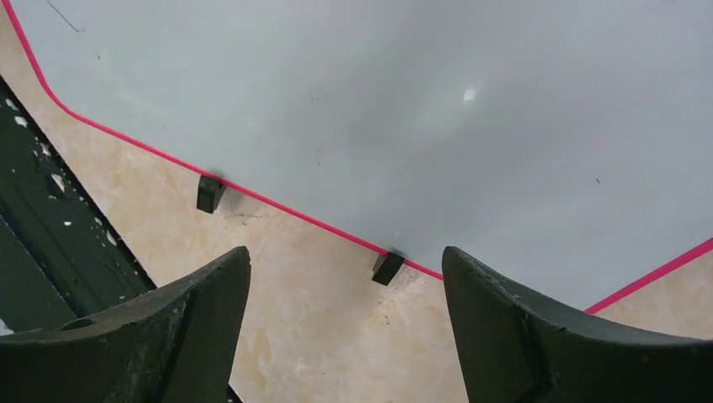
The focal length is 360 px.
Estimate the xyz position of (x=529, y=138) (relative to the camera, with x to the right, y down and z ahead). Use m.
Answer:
(0.082, -0.031, 0.171)

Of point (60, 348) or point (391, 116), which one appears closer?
point (60, 348)

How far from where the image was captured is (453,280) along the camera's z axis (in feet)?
0.413

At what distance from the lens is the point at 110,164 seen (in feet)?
0.998

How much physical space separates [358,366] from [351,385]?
0.017 metres

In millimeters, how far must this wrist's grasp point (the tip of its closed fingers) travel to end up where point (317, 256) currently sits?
154

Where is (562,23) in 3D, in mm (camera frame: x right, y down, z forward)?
(77, -68, 135)

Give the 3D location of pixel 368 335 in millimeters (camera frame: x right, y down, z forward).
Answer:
(10, 108, 298)

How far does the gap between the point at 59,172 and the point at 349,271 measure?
0.851ft

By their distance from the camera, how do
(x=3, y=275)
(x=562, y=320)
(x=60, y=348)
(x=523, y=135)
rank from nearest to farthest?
(x=60, y=348)
(x=562, y=320)
(x=523, y=135)
(x=3, y=275)

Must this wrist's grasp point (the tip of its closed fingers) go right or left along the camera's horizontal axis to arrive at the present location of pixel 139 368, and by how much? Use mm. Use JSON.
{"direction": "left", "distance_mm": 37}

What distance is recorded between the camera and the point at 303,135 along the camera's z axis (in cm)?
21.6

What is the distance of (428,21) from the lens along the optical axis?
0.492ft

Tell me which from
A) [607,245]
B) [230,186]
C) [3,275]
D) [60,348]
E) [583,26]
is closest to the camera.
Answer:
[60,348]

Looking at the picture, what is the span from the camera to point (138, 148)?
303mm

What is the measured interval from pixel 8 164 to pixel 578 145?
0.420 m

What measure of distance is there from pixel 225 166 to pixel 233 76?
2.98 inches

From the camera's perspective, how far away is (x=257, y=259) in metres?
0.301

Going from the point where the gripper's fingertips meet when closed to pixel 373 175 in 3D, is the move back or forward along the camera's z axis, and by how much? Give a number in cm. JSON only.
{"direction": "forward", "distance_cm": 7.2}

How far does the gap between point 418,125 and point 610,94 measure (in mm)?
82

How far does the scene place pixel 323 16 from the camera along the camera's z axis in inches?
6.41

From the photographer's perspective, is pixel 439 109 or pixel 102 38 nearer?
pixel 439 109

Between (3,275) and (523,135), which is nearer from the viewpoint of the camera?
(523,135)

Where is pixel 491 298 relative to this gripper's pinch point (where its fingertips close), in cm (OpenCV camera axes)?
(3.8, 0.4, -5.6)

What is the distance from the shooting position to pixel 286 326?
0.987 ft

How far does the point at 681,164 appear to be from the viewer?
156 mm

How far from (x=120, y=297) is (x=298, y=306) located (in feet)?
0.499
